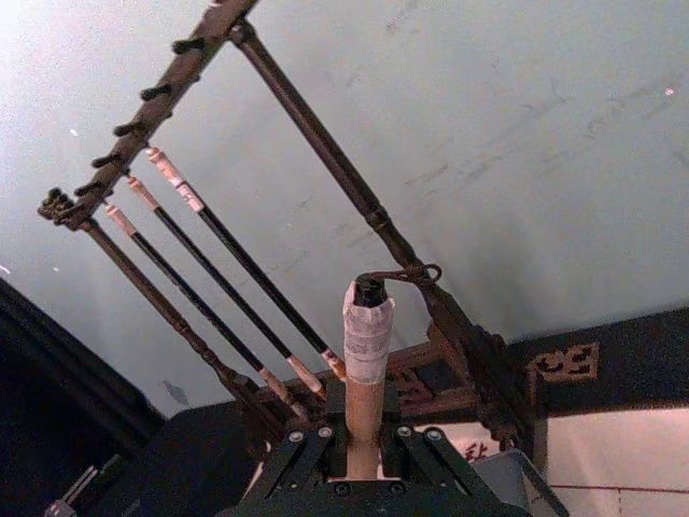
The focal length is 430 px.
(1) How much further from the camera does point column 448, row 305 appear to be than the handle located at column 365, row 357? Report lengths in centimetres. Leave out the unit.
Solution: 13.0
(2) Point column 342, row 301 is it farther from camera than point column 199, row 120? True or false?
Solution: True
(3) Camera-to-point column 523, row 380 range? Report lengths in centimetres. Leave out the unit.
Solution: 31.3
(4) How far away from the viewer does point column 176, row 255 sit? Report lengths in centimetres. Leave out the unit.
Solution: 56.3
(5) What's the distance to point column 294, row 245 from the camera position? Report lengths in centimetres. Leave out the unit.
Solution: 45.4
